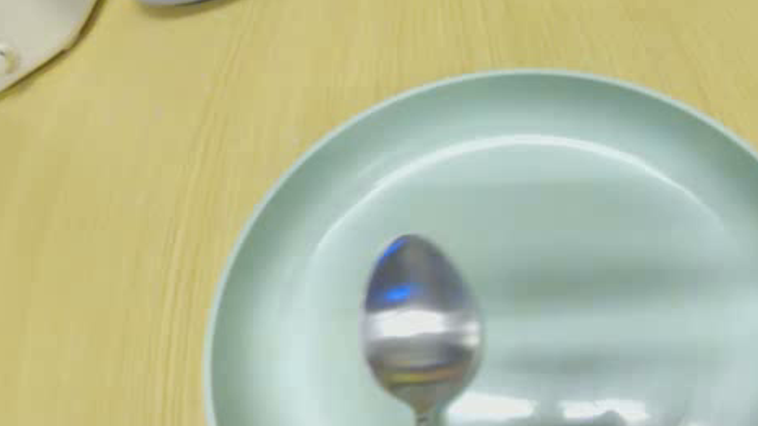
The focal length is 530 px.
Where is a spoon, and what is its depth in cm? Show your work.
Pixel: (417, 306)
Edges: (382, 386), (480, 350)
Span in the image = sqrt((480 - 382)^2 + (386 - 350)^2) = 104 px
Actual span ≈ 3.2 cm
Distance = focal length * actual span / span in the image = 530 * 3.2 / 104 = 16.3 cm
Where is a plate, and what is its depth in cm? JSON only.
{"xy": [650, 408], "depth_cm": 14.6}
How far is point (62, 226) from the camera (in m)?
0.225
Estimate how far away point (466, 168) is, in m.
0.186
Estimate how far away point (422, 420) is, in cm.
15.0
